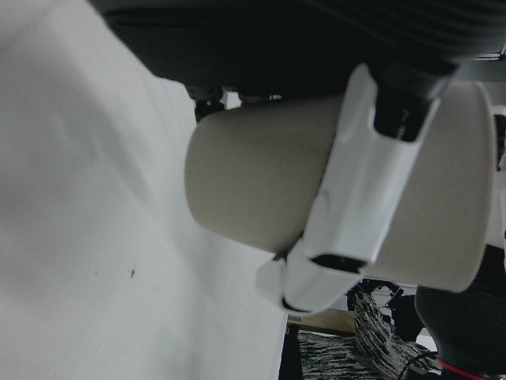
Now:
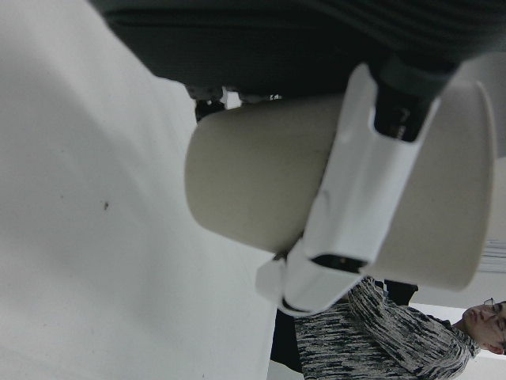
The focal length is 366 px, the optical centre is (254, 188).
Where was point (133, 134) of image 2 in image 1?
[159, 204]
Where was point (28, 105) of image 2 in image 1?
[74, 199]
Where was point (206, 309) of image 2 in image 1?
[218, 357]
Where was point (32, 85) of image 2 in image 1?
[78, 181]
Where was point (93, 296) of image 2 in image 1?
[118, 362]
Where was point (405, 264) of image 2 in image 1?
on the gripper
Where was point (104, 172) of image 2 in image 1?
[133, 245]
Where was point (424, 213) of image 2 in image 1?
moved
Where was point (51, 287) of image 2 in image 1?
[84, 361]
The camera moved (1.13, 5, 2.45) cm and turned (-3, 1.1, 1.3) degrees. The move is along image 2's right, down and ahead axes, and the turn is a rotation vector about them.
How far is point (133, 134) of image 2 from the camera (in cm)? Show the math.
In image 1: (159, 204)
Lens distortion: small
Without the rotation = (159, 204) rotated by (3, -1.1, -1.3) degrees = (152, 187)
Disparity in y = 187 - 134 = 53 px
Pixels from centre = 187 - 188 = -1 px
Depth = (focal length * move down - pixels from centre * move ahead) / disparity = (366 * 5 - (-1) * 2.45) / 53 = (1830 - (-2.45)) / 53 = 1832.45 / 53 = 34.6 cm
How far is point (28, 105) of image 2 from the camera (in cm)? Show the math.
In image 1: (74, 199)
Lens distortion: small
Without the rotation = (74, 199) rotated by (3, -1.1, -1.3) degrees = (65, 184)
Disparity in y = 184 - 105 = 79 px
Pixels from centre = 184 - 188 = -4 px
Depth = (focal length * move down - pixels from centre * move ahead) / disparity = (366 * 5 - (-4) * 2.45) / 79 = (1830 - (-9.8)) / 79 = 1839.8 / 79 = 23.3 cm
